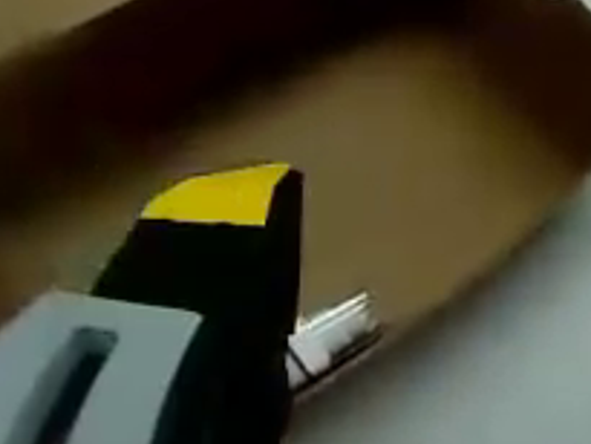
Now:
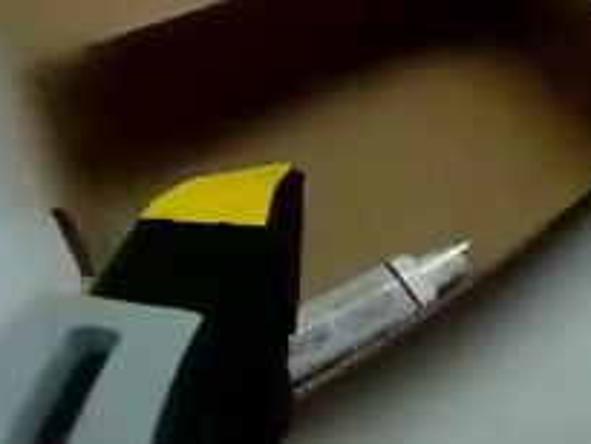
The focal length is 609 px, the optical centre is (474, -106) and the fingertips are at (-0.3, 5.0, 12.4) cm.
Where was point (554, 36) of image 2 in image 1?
[499, 31]
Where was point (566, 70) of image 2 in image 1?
[516, 73]
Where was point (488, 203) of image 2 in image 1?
[441, 227]
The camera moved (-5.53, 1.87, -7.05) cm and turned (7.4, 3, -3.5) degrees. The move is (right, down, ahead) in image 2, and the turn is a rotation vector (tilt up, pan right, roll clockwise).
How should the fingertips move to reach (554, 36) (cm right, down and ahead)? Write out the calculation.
Same point in image 1: (499, 31)
Lens distortion: small
Corrected for the turn = (499, 31) rotated by (-7.4, -3, 3.5) degrees = (456, 117)
Shift in x = 456 - 554 = -98 px
Pixels from centre = 456 - 474 = -18 px
Depth = (focal length * move right - pixels from centre * move ahead) / shift = (609 * (-5.53) - (-18) * (-7.05)) / (-98) = (-3367.77 - 126.9) / (-98) = -3494.67 / (-98) = 35.7 cm
Right of the camera ~ 4.8 cm
Down from the camera ~ 8.5 cm
Offset = (right, down, depth) - fingertips = (4.8, 8.5, 35.7) - (-0.3, 5.0, 12.4) = (5.1, 3.5, 23.3) cm
If I closed now, would that point be between the fingertips? no
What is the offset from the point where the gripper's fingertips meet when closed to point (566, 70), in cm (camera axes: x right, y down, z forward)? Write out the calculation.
Same point in image 1: (516, 73)
Lens distortion: small
Corrected for the turn = (516, 73) rotated by (-7.4, -3, 3.5) degrees = (471, 163)
Shift in x = 471 - 566 = -95 px
Pixels from centre = 471 - 474 = -3 px
Depth = (focal length * move right - pixels from centre * move ahead) / shift = (609 * (-5.53) - (-3) * (-7.05)) / (-95) = (-3367.77 - 21.15) / (-95) = -3388.92 / (-95) = 35.7 cm
Right of the camera ~ 5.6 cm
Down from the camera ~ 10.7 cm
Offset = (right, down, depth) - fingertips = (5.6, 10.7, 35.7) - (-0.3, 5.0, 12.4) = (5.9, 5.7, 23.3) cm
If I closed now, would that point be between the fingertips? no
